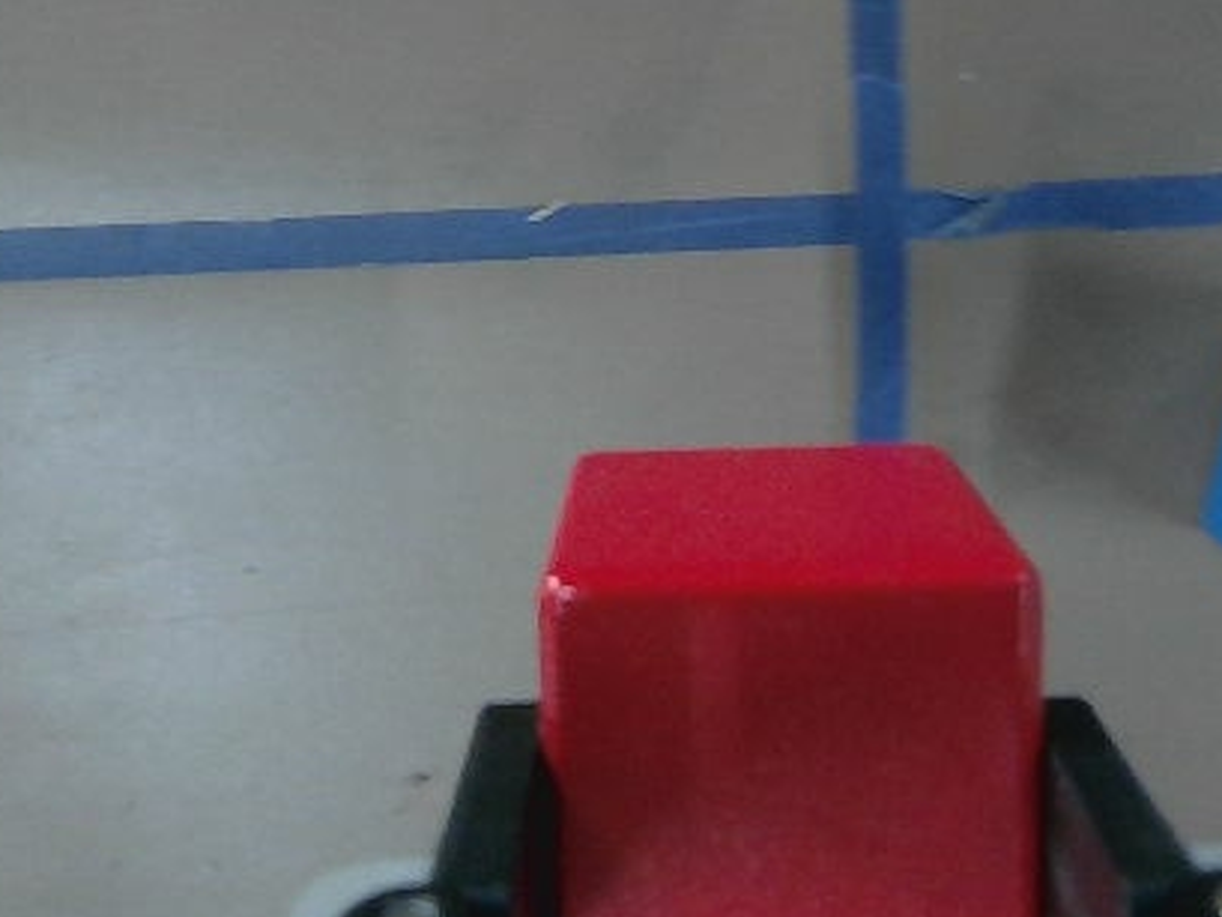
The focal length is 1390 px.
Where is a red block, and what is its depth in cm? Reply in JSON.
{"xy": [796, 715], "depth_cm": 14.3}
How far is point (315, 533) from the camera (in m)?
0.271
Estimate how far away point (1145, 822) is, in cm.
12.5
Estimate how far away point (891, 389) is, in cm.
27.0
